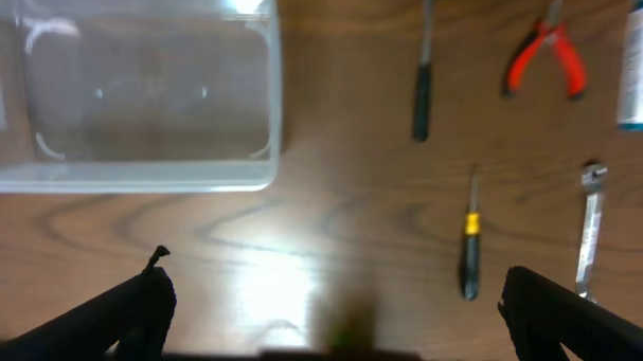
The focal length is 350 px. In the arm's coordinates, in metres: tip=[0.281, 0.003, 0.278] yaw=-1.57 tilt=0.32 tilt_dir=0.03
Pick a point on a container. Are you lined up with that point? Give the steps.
Container: pixel (138, 178)
Spot straight below the gripper: (338, 172)
Offset right in the picture ≈ -0.231 m
Offset up in the picture ≈ -0.009 m
Picture right, in the arm's axes = (cos(yaw), sin(yaw)) = (cos(-1.57), sin(-1.57)) = (0.001, -1.000)
Picture up, in the arm's axes = (-sin(yaw), cos(yaw)) = (1.000, 0.001)
Move = offset right · picture right + offset up · picture up = -0.231 · (0.001, -1.000) + (-0.009) · (1.000, 0.001) = (-0.009, 0.231) m
Goal = tip + move = (0.281, 0.003) + (-0.009, 0.231) = (0.272, 0.234) m
Length of the move = √((-0.009)² + 0.231²) = 0.231 m
Lined up (within 0.02 m)? 0.231 ≥ 0.02, so no
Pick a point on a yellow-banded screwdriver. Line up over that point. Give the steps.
Yellow-banded screwdriver: pixel (471, 251)
Spot straight below the gripper: (338, 172)
Offset right in the picture ≈ 0.149 m
Offset up in the picture ≈ -0.086 m
Picture right, in the arm's axes = (cos(yaw), sin(yaw)) = (cos(-1.57), sin(-1.57)) = (0.001, -1.000)
Picture up, in the arm's axes = (-sin(yaw), cos(yaw)) = (1.000, 0.001)
Move = offset right · picture right + offset up · picture up = 0.149 · (0.001, -1.000) + (-0.086) · (1.000, 0.001) = (-0.086, -0.149) m
Goal = tip + move = (0.281, 0.003) + (-0.086, -0.149) = (0.195, -0.146) m
Length of the move = √((-0.086)² + (-0.149)²) = 0.172 m
Already lined up (within 0.02 m)? 0.172 ≥ 0.02, so no
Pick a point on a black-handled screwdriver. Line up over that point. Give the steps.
Black-handled screwdriver: pixel (422, 86)
Spot straight below the gripper: (338, 172)
Offset right in the picture ≈ 0.088 m
Offset up in the picture ≈ 0.094 m
Picture right, in the arm's axes = (cos(yaw), sin(yaw)) = (cos(-1.57), sin(-1.57)) = (0.001, -1.000)
Picture up, in the arm's axes = (-sin(yaw), cos(yaw)) = (1.000, 0.001)
Move = offset right · picture right + offset up · picture up = 0.088 · (0.001, -1.000) + 0.094 · (1.000, 0.001) = (0.094, -0.088) m
Goal = tip + move = (0.281, 0.003) + (0.094, -0.088) = (0.375, -0.085) m
Length of the move = √(0.094² + (-0.088)²) = 0.129 m
Already lined up (within 0.02 m)? 0.129 ≥ 0.02, so no
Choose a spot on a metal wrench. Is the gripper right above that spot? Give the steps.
Metal wrench: pixel (589, 226)
Spot straight below the gripper: (338, 172)
Offset right in the picture ≈ 0.285 m
Offset up in the picture ≈ -0.059 m
Picture right, in the arm's axes = (cos(yaw), sin(yaw)) = (cos(-1.57), sin(-1.57)) = (0.001, -1.000)
Picture up, in the arm's axes = (-sin(yaw), cos(yaw)) = (1.000, 0.001)
Move = offset right · picture right + offset up · picture up = 0.285 · (0.001, -1.000) + (-0.059) · (1.000, 0.001) = (-0.059, -0.285) m
Goal = tip + move = (0.281, 0.003) + (-0.059, -0.285) = (0.222, -0.282) m
Length of the move = √((-0.059)² + (-0.285)²) = 0.291 m
Lined up (within 0.02 m)? 0.291 ≥ 0.02, so no
